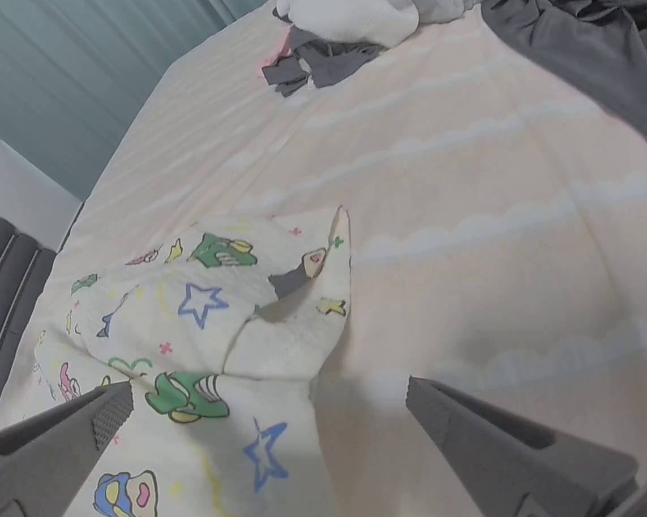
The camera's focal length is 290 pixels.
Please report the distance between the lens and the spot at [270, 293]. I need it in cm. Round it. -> Around 15 cm.
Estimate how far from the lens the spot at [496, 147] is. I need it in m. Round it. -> Around 0.18 m.
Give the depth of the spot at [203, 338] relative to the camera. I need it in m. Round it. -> Around 0.13 m.
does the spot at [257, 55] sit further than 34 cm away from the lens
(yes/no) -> Yes.
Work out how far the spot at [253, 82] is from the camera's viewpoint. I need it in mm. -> Around 411 mm.
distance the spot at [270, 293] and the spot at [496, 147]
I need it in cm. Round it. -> Around 17 cm.
